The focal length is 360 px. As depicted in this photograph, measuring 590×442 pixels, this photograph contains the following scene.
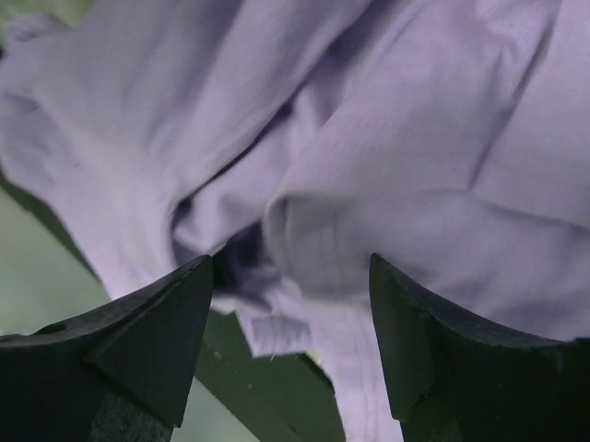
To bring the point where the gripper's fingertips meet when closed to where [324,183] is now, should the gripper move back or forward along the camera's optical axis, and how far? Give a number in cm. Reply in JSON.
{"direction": "back", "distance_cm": 2.0}

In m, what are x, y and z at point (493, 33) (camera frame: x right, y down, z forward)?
(0.056, -0.054, 0.104)

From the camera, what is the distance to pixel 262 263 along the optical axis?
193 millimetres

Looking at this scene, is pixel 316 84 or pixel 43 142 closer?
pixel 316 84

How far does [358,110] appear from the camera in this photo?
11.8 centimetres

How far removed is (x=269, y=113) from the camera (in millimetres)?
136

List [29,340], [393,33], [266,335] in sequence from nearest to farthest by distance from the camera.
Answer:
1. [29,340]
2. [393,33]
3. [266,335]

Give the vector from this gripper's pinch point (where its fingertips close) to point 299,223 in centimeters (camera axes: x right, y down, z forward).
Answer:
(0.4, -1.7, 0.0)

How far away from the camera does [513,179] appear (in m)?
0.121

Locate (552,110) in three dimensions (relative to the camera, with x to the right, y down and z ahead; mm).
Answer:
(75, -33, 108)

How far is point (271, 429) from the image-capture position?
29.5cm

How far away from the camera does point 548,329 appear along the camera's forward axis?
5.57 inches

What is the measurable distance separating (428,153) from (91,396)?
11.3cm

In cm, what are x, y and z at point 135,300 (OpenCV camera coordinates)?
(-4.4, 2.2, 9.5)

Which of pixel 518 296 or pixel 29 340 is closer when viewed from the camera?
pixel 29 340

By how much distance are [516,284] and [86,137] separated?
0.207 m

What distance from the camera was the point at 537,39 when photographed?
0.334ft

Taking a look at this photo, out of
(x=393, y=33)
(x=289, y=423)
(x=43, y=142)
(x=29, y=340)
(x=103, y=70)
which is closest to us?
(x=29, y=340)

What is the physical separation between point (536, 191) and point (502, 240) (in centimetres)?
2.3

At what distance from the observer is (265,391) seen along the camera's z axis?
27.5 centimetres

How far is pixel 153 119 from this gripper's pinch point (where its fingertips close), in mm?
86

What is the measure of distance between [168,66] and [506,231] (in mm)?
147

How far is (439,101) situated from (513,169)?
35 millimetres

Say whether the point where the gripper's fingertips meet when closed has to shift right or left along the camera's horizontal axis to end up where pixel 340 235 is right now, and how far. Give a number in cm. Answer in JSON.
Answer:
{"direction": "right", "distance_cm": 2.1}

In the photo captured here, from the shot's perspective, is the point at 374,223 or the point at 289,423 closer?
the point at 374,223

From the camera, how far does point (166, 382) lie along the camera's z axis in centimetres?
9.9

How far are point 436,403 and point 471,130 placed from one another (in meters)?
0.084
